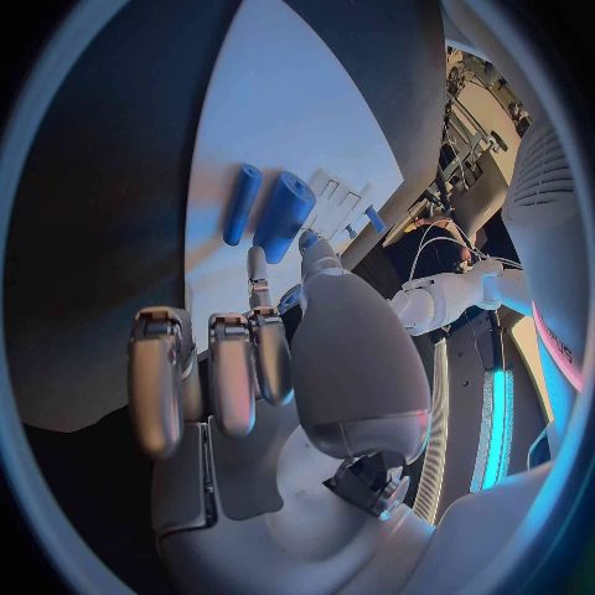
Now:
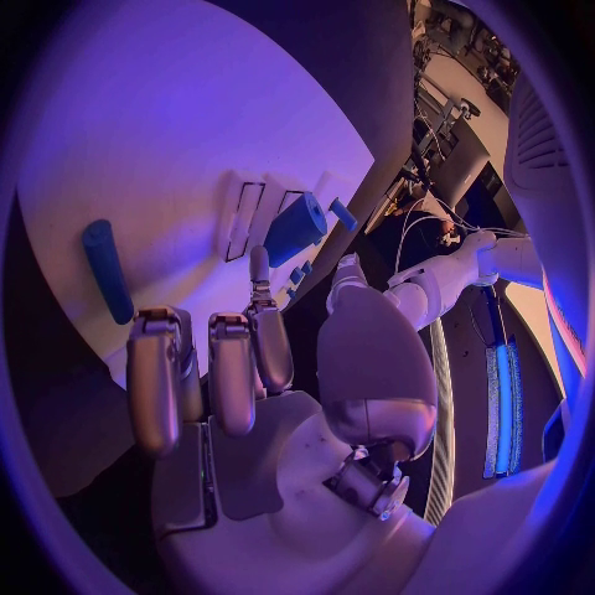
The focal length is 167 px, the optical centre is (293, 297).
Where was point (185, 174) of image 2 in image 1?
[299, 161]
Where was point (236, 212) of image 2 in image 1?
[318, 196]
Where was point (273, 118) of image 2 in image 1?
[350, 143]
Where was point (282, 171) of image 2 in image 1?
[344, 177]
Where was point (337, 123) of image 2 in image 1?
[383, 151]
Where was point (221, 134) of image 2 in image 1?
[324, 145]
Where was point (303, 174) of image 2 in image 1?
[355, 182]
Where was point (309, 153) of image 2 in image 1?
[362, 168]
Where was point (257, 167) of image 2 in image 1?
[333, 171]
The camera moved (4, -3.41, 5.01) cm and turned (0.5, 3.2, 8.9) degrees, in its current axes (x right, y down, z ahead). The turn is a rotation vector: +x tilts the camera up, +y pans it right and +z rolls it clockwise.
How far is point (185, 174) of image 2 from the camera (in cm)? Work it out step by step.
Same point in image 1: (299, 161)
Lens distortion: too large to triangulate
Estimated depth: about 6.5 cm
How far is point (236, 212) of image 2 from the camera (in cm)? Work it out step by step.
Same point in image 1: (318, 196)
Lens distortion: too large to triangulate
Estimated depth: about 9.6 cm
